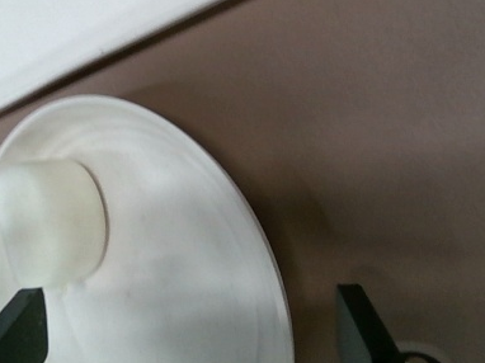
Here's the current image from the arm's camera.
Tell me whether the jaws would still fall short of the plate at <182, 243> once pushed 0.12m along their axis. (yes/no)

No

